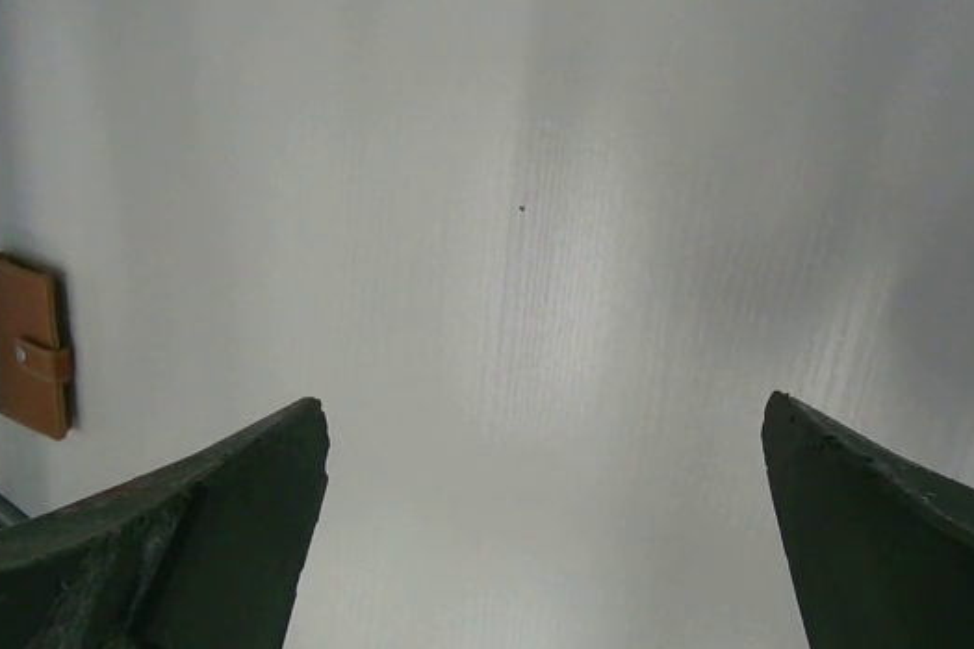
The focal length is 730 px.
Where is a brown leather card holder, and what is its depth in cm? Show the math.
Location: (32, 355)
Endpoints: (23, 263), (38, 431)
Span in pixels = √((38 - 23)² + (431 - 263)²) = 169 px
True span ≈ 10.6 cm
Depth = focal length · true span / span in pixels = 730 · 10.6 / 169 = 45.8 cm
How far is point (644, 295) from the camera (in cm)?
22.7
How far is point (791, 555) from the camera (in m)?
0.133
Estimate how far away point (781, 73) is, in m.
0.193
